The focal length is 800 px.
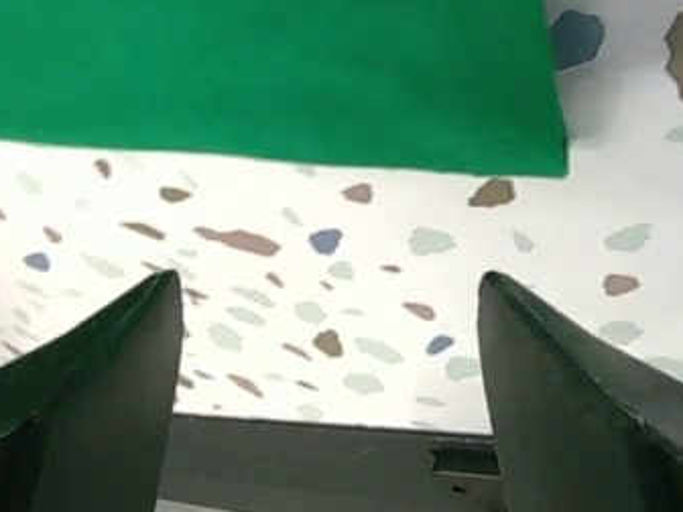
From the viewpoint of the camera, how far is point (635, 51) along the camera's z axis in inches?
6.14

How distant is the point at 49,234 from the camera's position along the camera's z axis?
30.8 cm

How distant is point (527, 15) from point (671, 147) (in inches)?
1.82

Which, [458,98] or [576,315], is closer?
[458,98]

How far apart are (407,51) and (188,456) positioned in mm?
343

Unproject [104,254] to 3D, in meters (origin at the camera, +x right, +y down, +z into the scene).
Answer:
(-0.091, -0.001, 0.307)

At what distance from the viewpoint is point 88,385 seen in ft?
0.305

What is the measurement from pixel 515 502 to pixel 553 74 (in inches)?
3.42

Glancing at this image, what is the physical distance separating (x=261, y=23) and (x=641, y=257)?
11.1cm

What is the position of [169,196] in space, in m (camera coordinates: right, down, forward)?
(-0.055, -0.020, 0.257)

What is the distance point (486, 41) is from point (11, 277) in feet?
0.880

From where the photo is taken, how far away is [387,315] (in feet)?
0.891

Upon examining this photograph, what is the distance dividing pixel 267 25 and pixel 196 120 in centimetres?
4.7

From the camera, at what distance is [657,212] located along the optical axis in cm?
19.0

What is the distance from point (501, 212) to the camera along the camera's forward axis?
0.209m

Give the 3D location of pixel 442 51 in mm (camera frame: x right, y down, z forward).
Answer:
(21, -44, 168)

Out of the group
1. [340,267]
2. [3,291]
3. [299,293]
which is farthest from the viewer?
[3,291]

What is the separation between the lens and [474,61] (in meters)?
0.167

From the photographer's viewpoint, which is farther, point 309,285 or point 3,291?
point 3,291

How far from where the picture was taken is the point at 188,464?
0.471m

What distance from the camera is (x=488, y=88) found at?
0.562 feet

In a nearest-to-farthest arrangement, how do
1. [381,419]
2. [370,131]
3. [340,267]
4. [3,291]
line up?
[370,131] → [340,267] → [381,419] → [3,291]

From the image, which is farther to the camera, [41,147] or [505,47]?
[41,147]
